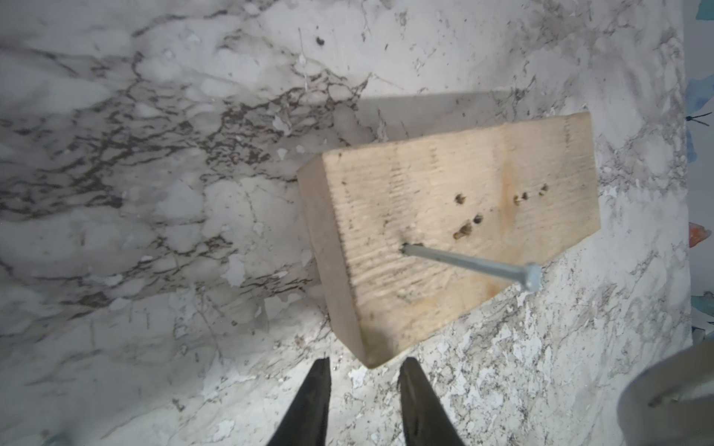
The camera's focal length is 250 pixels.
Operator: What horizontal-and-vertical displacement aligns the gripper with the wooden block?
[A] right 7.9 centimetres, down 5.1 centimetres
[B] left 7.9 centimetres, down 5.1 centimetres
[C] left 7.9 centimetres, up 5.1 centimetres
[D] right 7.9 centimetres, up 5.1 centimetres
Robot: D
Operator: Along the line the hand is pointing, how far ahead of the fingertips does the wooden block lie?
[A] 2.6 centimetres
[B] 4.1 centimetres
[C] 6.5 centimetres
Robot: C
